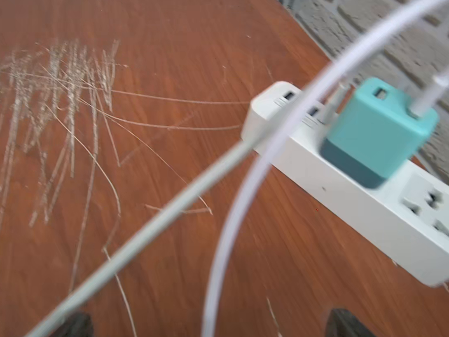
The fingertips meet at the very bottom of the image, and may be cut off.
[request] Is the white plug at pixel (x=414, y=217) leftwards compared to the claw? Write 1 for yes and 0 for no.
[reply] 0
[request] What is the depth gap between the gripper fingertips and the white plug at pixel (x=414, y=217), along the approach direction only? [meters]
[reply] 0.075
